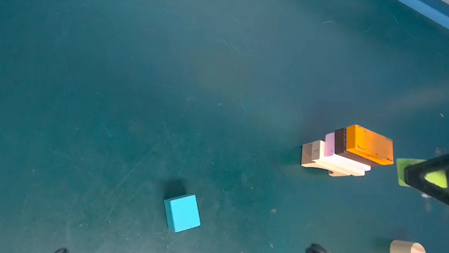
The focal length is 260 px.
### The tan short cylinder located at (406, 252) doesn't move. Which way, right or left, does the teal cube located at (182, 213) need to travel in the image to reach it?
Right.

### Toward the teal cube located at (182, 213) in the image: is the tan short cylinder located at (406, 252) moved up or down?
Up.

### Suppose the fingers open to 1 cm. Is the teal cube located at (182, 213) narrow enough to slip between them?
No.

